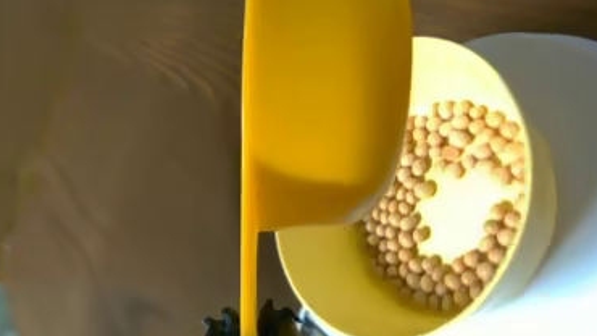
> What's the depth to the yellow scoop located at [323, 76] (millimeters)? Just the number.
97
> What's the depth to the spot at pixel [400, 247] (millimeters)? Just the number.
240
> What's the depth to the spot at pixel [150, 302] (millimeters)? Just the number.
477
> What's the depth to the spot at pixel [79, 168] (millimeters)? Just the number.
685
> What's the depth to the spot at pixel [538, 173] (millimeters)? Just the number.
177
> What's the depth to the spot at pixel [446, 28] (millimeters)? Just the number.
307
